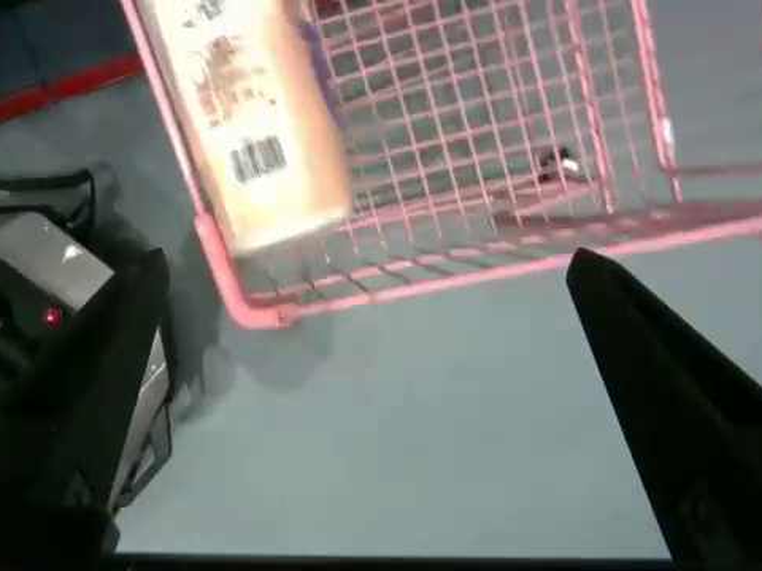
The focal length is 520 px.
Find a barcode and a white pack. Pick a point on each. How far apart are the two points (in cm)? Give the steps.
Barcode: pixel (256, 160), depth ≈ 28.1 cm
White pack: pixel (245, 95), depth ≈ 27.5 cm
Offset across the image ≈ 3.4 cm
Depth offset = 28.1 - 27.5 = 0.6 cm
Straight-line distance = √(offset across the image² + depth offset²) = √(3.4² + 0.6²) = 3.5 cm
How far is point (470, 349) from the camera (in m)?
1.096
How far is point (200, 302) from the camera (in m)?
1.067
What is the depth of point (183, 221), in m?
1.025
